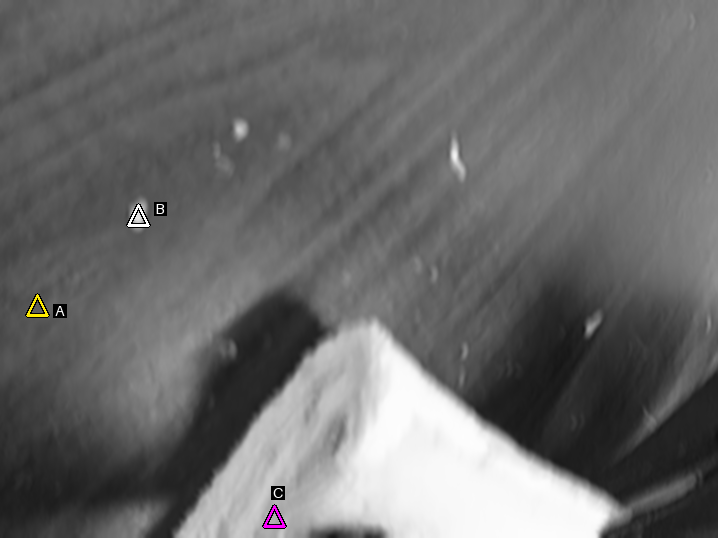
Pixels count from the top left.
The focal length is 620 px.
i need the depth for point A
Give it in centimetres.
The camera is 8 cm from point A.
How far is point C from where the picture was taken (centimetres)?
Maybe 9 cm.
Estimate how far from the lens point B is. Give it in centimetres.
Maybe 9 cm.
